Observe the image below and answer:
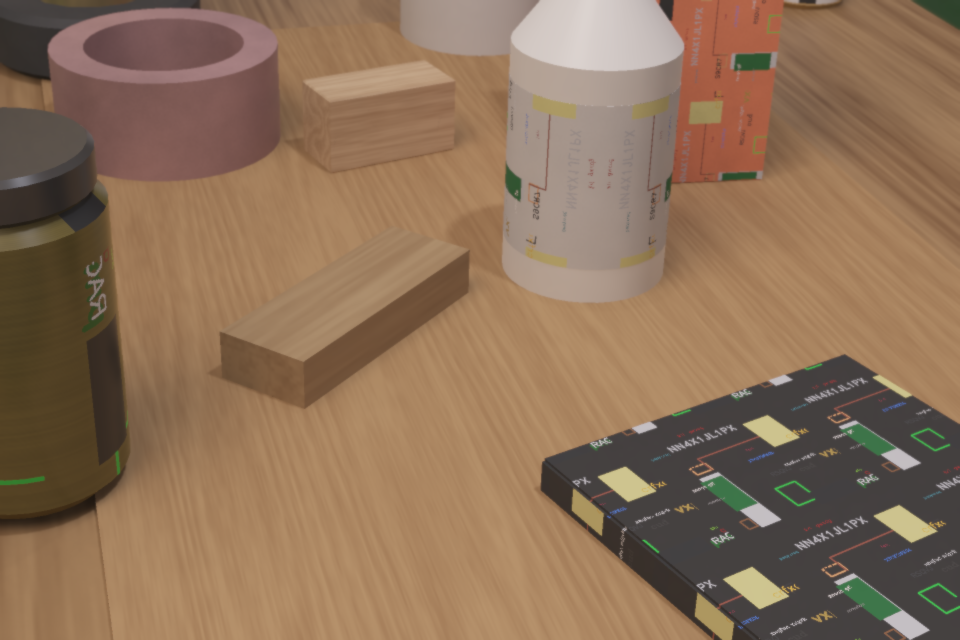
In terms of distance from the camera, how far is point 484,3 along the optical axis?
89.6cm

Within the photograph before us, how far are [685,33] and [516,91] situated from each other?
0.127m

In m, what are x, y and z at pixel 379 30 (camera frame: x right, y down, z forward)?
(-0.059, -0.170, 0.944)

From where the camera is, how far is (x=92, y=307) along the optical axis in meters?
0.492

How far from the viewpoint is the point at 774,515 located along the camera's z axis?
1.663 feet

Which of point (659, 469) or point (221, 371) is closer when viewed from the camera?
point (659, 469)

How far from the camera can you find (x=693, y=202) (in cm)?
74.3

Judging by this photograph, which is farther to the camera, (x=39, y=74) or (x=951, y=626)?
(x=39, y=74)

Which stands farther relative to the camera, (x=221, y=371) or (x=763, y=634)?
(x=221, y=371)

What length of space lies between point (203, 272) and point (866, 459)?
0.285 metres

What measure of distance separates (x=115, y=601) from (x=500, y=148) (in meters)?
0.375

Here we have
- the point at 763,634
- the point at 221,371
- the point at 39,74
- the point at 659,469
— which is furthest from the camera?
the point at 39,74

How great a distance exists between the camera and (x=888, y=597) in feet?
1.550

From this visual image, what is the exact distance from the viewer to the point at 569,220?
63.8 centimetres

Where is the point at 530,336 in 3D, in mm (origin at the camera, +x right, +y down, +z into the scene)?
(20, 6, 628)

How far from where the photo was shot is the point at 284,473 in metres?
0.541

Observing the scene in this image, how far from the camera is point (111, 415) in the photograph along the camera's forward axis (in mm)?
516

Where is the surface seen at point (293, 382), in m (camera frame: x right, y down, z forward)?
(-0.067, 0.022, 0.575)

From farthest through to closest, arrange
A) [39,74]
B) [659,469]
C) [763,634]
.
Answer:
1. [39,74]
2. [659,469]
3. [763,634]

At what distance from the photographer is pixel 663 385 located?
59.9cm

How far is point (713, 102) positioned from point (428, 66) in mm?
142

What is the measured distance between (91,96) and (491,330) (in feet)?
0.766

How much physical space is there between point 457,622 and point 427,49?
0.504m
